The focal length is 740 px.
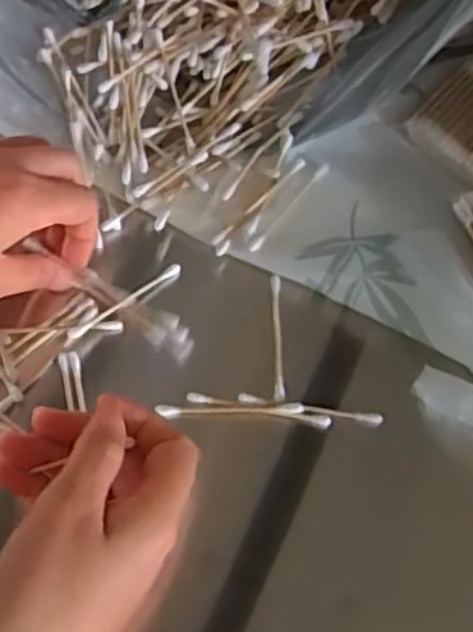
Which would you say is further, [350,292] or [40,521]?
[350,292]

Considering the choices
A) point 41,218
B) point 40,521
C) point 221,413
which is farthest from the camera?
point 221,413

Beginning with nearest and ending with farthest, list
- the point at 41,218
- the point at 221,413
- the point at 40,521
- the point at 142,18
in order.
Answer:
the point at 40,521
the point at 41,218
the point at 221,413
the point at 142,18

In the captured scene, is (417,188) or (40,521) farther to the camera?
(417,188)

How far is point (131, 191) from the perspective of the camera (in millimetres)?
408

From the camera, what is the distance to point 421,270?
15.29 inches

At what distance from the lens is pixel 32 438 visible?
12.52 inches

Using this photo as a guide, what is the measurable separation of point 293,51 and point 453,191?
120mm

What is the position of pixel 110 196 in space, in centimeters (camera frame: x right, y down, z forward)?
(-7.1, -6.7, 41.6)

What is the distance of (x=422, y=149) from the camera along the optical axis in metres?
0.436

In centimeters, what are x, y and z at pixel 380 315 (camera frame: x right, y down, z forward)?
(7.4, 0.0, 38.5)

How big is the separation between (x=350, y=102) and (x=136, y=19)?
12.7 cm

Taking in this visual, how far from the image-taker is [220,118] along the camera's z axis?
0.420 metres

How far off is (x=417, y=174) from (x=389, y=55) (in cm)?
7.0

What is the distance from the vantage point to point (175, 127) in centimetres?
42.3

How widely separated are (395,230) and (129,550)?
0.229 metres

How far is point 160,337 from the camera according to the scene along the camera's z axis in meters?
0.382

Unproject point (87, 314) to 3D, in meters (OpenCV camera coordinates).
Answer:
(-0.078, -0.001, 0.385)

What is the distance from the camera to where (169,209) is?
40.6 cm

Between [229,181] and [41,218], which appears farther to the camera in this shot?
[229,181]

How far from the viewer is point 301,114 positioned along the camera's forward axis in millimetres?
425

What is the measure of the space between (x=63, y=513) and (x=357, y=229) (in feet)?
0.745

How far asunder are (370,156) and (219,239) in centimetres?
10.6
